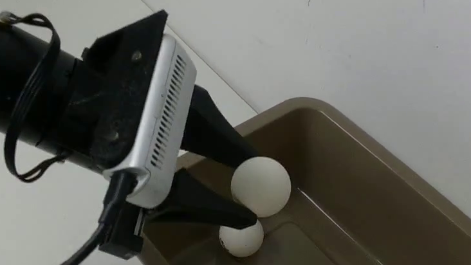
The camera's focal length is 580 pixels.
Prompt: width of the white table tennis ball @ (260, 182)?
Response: Approximately 40mm

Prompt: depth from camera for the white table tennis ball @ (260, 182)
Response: Approximately 384mm

